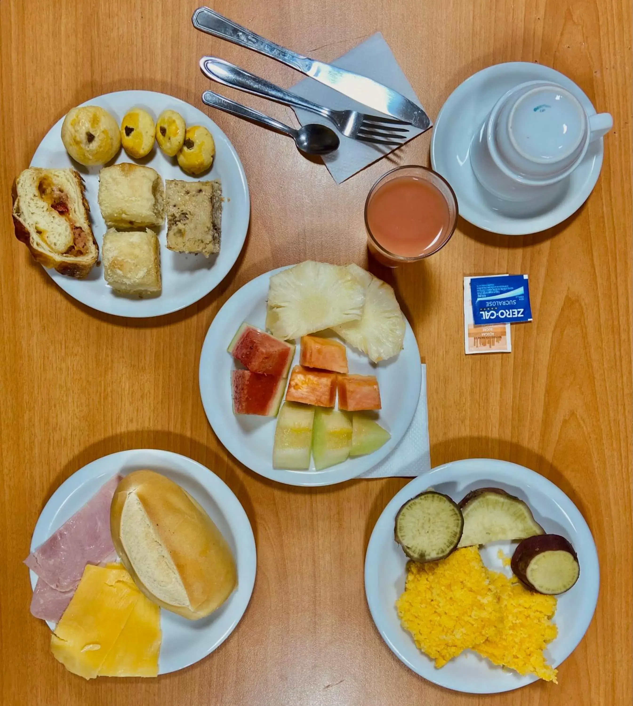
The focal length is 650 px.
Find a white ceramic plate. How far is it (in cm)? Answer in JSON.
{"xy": [542, 511], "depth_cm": 52.9}
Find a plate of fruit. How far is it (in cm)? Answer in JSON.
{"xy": [310, 373], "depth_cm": 51.7}
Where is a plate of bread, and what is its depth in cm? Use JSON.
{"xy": [133, 205], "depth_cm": 51.2}
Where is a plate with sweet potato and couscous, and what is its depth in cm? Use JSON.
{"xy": [481, 575], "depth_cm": 50.3}
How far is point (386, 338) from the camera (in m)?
0.518
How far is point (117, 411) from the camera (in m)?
0.552
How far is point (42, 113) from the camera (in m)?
0.544
